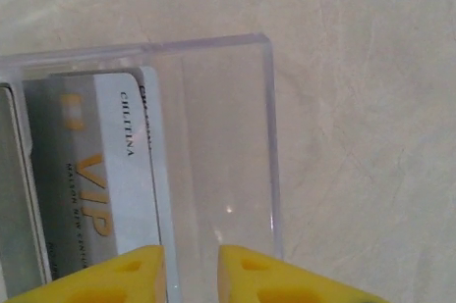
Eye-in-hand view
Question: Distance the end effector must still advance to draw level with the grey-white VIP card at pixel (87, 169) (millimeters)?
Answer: around 30 mm

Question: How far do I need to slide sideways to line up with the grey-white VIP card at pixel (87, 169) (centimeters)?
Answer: 3.1 cm left

